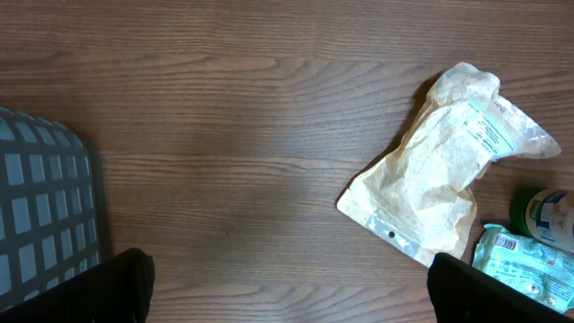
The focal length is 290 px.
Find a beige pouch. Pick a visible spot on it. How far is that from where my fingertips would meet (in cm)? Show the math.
Where the fingertips would meet: pixel (285, 265), depth ≈ 9.5 cm
Beige pouch: pixel (409, 198), depth ≈ 33.1 cm
Forward = object depth - fingertip depth = 33.1 - 9.5 = 23.6 cm
Right of the fingertips ≈ 13.9 cm
Down from the fingertips ≈ 0.8 cm
Distance = √(forward² + right² + down²) = √(23.6² + 13.9² + 0.8²) = 27.4 cm
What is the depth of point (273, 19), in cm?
35.8
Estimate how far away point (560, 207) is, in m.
0.31
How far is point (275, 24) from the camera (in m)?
0.36
